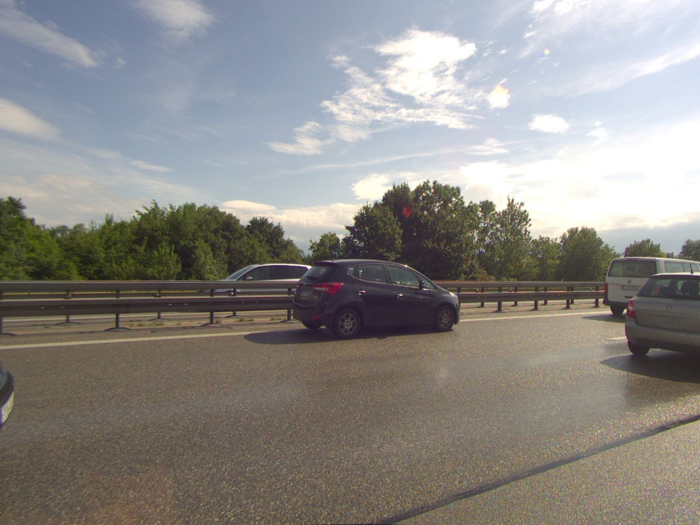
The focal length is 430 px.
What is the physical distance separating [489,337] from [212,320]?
251 inches

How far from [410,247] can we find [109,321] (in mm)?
37206

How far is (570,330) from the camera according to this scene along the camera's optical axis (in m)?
9.90

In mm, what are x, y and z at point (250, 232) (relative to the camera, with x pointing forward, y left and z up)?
(71592, 16487, 4771)

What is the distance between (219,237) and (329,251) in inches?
651

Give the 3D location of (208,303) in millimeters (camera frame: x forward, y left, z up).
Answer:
(10107, 3316, -920)

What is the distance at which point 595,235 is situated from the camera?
60574 millimetres

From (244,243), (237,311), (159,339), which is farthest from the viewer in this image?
(244,243)

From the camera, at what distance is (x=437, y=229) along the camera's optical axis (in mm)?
45384

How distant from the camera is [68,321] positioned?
10.3 metres

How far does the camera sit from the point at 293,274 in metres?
8.96

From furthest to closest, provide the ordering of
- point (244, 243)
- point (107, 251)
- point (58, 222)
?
1. point (58, 222)
2. point (244, 243)
3. point (107, 251)

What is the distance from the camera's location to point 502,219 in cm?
5180

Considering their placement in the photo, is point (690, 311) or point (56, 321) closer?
point (690, 311)

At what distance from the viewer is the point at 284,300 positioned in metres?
8.98

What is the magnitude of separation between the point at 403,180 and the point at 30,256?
4458 cm

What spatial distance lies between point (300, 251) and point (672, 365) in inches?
1472

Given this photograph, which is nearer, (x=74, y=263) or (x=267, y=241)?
(x=74, y=263)

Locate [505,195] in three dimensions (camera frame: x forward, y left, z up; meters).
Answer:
(54.84, -19.93, 8.22)

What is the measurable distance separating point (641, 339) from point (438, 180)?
45.5 meters

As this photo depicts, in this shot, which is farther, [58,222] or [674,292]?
[58,222]

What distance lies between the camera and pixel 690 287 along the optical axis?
6740 millimetres

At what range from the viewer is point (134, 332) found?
28.4 ft
